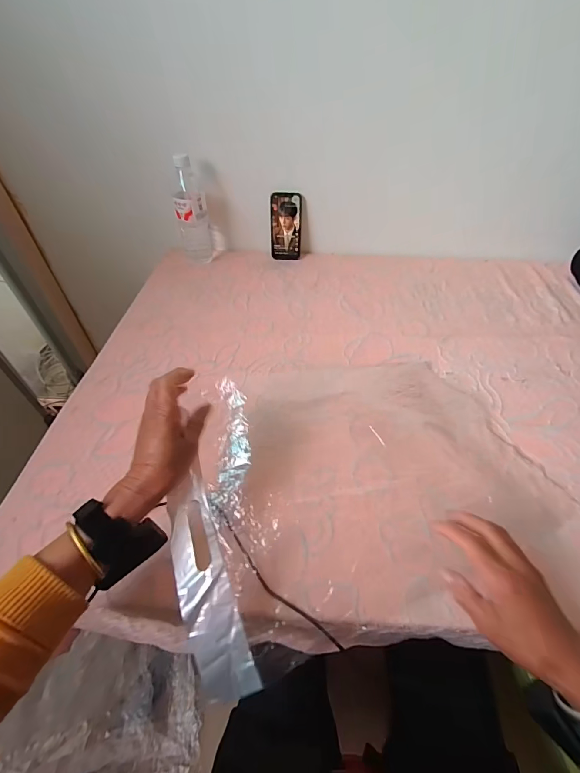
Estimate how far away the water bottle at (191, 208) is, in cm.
80.3
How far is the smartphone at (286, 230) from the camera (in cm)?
84.6
